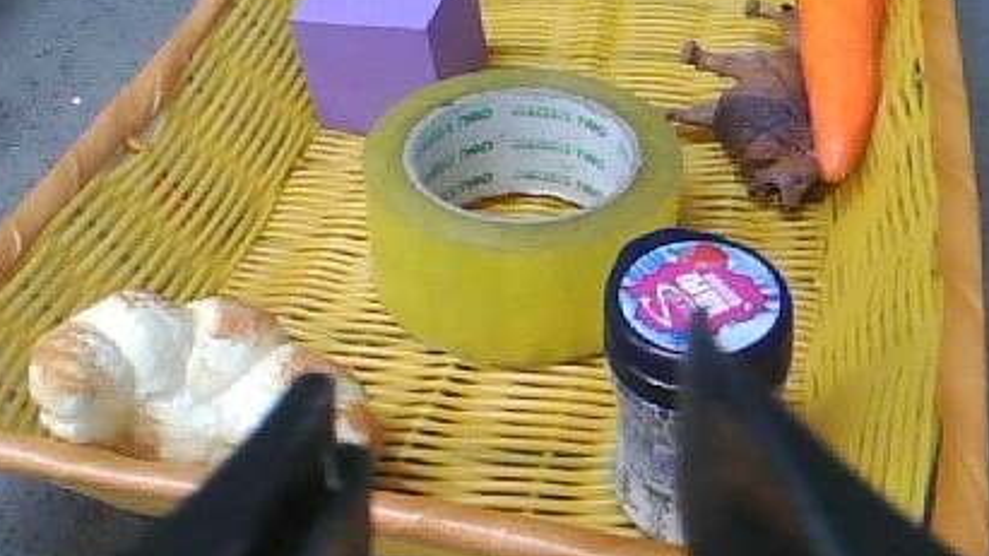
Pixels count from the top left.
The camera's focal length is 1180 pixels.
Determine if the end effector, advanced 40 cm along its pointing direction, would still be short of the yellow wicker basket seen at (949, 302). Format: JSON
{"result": false}
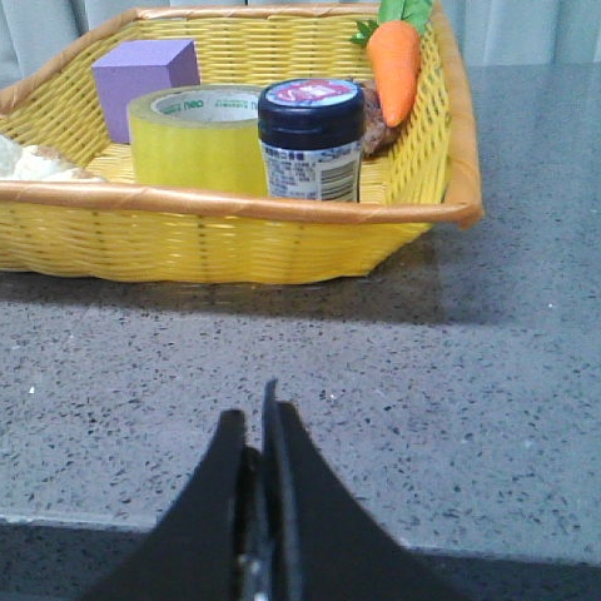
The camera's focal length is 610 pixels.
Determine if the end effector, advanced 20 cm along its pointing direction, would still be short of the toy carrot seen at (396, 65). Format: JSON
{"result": true}
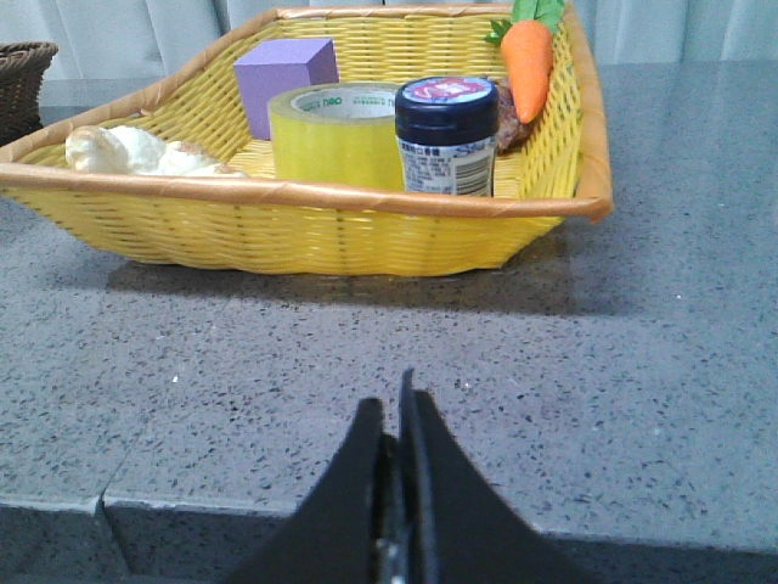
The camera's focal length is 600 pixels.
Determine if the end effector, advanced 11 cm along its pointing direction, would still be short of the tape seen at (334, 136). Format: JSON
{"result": true}
